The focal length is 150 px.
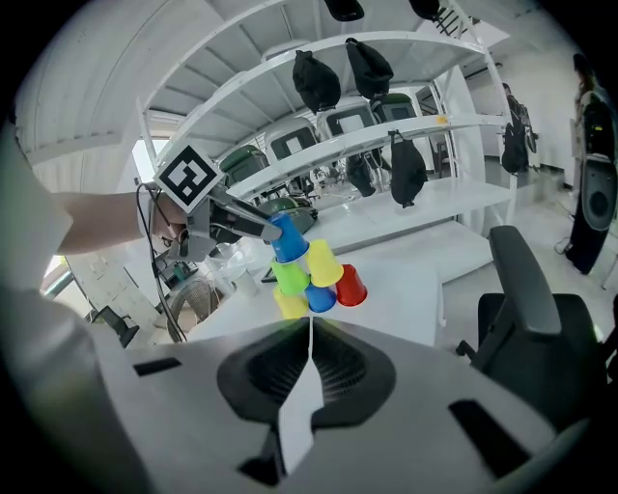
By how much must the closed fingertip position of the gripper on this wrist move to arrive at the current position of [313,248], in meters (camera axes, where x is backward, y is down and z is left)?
(-0.170, -0.050, -0.008)

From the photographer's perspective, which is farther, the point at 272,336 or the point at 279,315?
the point at 279,315

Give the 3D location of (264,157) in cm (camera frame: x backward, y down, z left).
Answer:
(-78.8, -54.5, 29.7)

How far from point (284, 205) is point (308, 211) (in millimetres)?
165

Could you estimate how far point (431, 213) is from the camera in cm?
55.3

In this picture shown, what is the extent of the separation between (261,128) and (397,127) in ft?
3.217

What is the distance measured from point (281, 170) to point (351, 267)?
45.6 centimetres

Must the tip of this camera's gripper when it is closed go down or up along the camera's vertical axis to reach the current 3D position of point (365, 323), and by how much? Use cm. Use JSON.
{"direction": "down", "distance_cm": 9.7}

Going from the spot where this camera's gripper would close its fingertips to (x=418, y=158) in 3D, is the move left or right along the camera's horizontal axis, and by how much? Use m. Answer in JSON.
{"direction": "right", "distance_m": 0.366}

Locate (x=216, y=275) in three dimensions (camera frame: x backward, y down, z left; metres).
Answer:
(-0.840, 0.187, 0.623)

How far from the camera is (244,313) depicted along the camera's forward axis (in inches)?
16.51

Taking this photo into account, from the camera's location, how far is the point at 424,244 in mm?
708

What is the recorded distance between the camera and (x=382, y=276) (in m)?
0.339

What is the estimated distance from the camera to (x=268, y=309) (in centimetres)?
39.9

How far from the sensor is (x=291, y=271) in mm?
287

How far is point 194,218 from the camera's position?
148mm

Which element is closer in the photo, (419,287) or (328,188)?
(419,287)

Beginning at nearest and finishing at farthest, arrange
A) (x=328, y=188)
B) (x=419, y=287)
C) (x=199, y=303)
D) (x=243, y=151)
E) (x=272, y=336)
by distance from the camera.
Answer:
(x=272, y=336)
(x=419, y=287)
(x=243, y=151)
(x=199, y=303)
(x=328, y=188)

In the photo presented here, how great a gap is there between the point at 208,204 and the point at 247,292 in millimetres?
395

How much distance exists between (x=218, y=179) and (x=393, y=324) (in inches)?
13.74

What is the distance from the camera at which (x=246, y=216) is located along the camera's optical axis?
0.187 meters

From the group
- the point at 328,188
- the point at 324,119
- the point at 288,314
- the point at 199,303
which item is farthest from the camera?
the point at 328,188

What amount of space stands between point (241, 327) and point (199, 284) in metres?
0.728

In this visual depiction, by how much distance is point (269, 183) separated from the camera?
3.596 feet

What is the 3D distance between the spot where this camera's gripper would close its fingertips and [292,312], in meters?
0.250

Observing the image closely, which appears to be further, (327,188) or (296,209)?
(327,188)

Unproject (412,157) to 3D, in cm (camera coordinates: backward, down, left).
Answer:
(-38.6, -29.8, -33.4)
